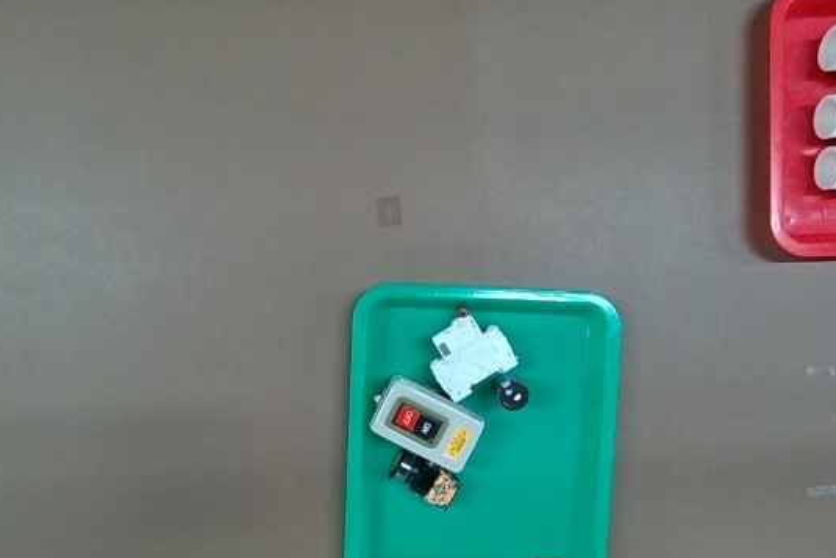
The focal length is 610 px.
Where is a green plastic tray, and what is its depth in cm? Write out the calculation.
Position in the image: (535, 494)
Endpoints: (349, 445), (613, 457)
Span in pixels = sqrt((613 - 349)^2 + (457 - 445)^2) = 264 px
True span ≈ 26.1 cm
Distance from the camera = focal length * true span / span in pixels = 610 * 26.1 / 264 = 60.3 cm
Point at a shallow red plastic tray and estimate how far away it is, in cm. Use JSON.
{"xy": [816, 224], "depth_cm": 60.8}
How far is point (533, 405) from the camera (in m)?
0.62
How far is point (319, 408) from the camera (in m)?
0.62
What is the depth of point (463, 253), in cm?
61.1
